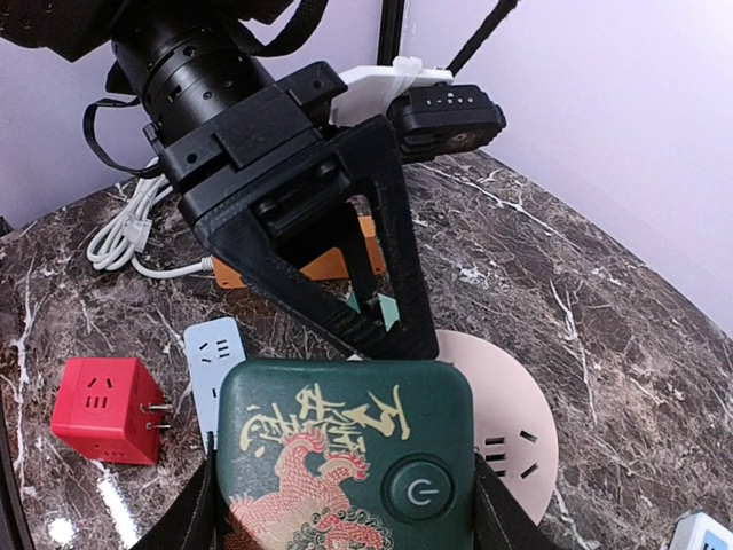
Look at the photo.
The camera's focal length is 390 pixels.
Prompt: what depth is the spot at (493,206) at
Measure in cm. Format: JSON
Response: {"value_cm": 48}

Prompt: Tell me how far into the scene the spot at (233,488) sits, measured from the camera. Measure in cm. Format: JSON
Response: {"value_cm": 7}

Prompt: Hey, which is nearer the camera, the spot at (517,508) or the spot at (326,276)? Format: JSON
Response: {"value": "spot at (517,508)"}

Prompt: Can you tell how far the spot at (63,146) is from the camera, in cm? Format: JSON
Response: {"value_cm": 42}

